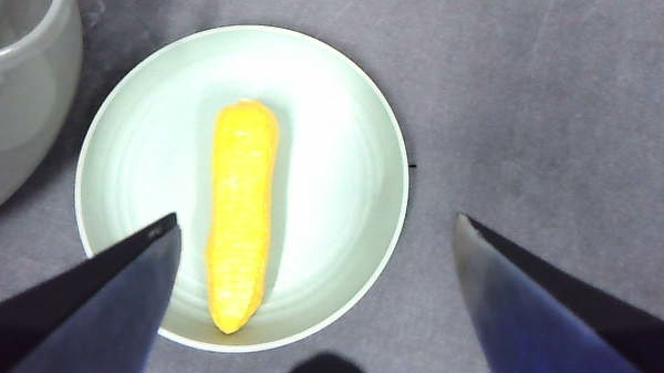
Align with the plate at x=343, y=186: left or right? Answer in JSON.
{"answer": "right"}

Align with the corn: left or right? Answer in JSON.
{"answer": "left"}

Given the gripper's current pointing direction, how far ahead of the fingertips is the plate in cm? No need to be exact. Answer in JSON.
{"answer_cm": 17}

Quick check: fingertips to the corn, along the approach axis, how far in cm? No need to be exact. Answer in JSON.
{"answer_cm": 13}

